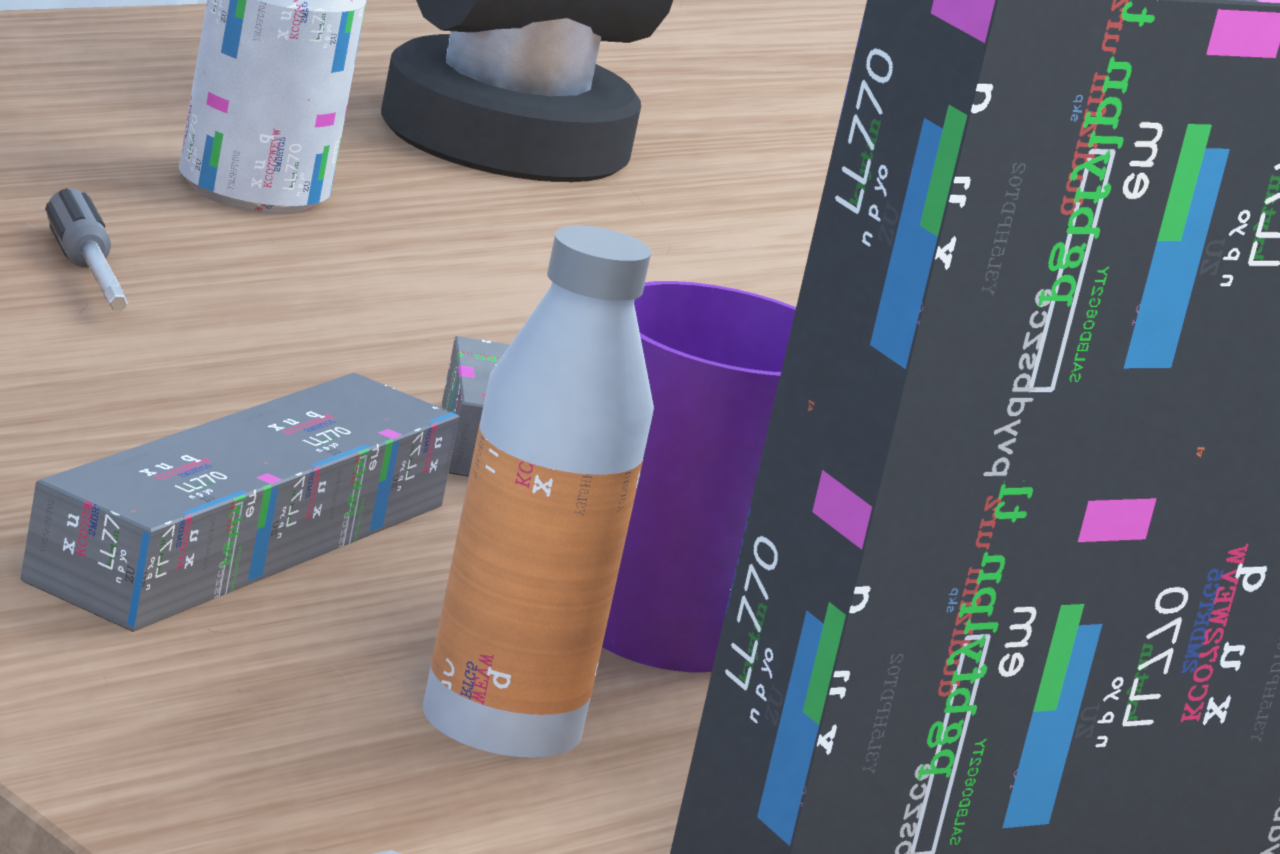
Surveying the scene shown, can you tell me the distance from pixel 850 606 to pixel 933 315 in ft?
0.28

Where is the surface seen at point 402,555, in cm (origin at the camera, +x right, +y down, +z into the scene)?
(-8.3, 4.5, 133.6)

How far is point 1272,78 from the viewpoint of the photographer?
106.1cm

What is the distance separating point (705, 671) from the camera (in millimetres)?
1295

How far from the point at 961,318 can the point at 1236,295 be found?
96mm

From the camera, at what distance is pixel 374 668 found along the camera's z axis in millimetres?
1243

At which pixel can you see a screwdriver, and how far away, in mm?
(84, 239), 1537 mm

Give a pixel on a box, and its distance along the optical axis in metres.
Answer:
[236,499], 1.258 metres

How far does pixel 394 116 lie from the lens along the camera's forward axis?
5.913 feet

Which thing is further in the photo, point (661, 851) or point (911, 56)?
point (661, 851)

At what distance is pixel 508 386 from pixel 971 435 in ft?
0.58

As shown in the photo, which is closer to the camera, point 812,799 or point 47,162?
point 812,799

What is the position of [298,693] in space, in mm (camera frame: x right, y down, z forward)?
(-108, 84, 1214)

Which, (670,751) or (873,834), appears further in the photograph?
(670,751)

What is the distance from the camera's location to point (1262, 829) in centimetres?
118.6

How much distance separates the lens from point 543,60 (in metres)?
1.79

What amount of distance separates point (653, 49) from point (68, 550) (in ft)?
2.87

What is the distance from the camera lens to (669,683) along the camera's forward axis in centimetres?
128.0

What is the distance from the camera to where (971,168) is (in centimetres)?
101.8
